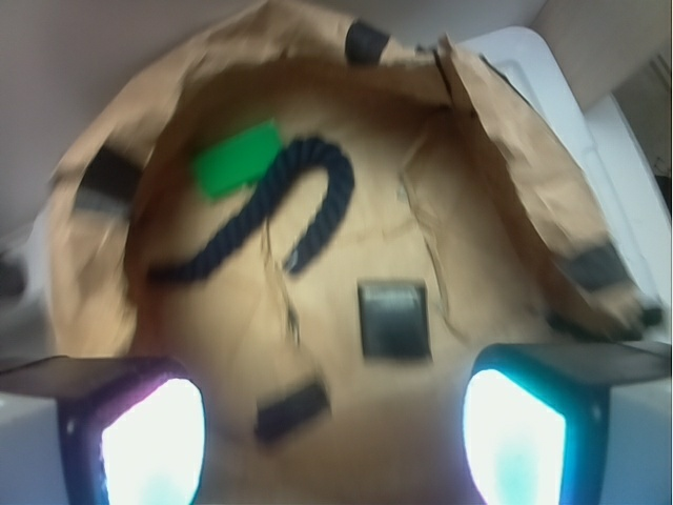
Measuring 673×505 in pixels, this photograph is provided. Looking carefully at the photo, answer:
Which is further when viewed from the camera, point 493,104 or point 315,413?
point 315,413

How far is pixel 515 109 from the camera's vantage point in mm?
131

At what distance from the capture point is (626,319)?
0.113 metres

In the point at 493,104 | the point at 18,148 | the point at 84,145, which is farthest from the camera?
the point at 18,148

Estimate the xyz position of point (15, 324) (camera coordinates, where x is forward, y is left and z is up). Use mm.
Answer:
(250, 238, -52)

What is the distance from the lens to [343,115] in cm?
23.4

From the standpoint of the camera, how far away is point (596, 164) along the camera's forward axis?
0.735 feet

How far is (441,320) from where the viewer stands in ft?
0.738

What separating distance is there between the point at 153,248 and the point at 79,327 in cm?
11.0

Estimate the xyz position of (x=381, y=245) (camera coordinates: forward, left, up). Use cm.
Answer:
(23.3, -4.1, 0.8)

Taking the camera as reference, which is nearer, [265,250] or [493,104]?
[493,104]

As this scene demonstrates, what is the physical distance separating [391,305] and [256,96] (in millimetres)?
155

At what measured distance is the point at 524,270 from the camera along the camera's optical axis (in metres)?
0.221

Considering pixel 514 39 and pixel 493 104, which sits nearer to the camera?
pixel 493 104

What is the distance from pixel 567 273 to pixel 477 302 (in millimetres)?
97

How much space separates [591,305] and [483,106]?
0.283 feet

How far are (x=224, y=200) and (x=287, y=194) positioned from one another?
0.143 feet

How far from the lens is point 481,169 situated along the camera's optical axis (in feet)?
0.745

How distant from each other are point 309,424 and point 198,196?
0.170m

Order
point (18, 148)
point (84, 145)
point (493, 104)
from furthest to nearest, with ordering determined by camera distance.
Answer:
point (18, 148)
point (84, 145)
point (493, 104)

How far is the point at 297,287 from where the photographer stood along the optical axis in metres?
0.233

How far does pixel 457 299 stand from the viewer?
225 mm

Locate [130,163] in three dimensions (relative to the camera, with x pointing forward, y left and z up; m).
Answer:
(0.173, 0.096, 0.048)
